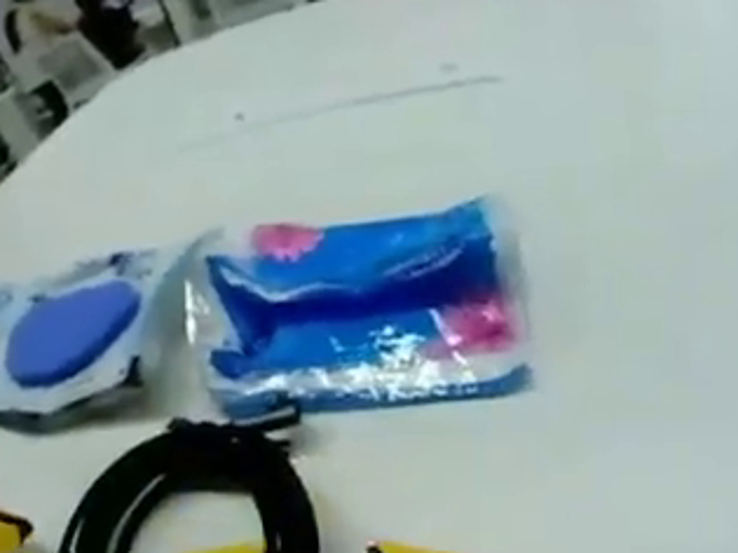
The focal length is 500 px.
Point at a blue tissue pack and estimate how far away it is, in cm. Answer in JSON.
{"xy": [397, 310], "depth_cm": 19.5}
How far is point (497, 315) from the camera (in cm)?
18.1
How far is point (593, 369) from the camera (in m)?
0.158
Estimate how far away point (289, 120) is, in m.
0.408
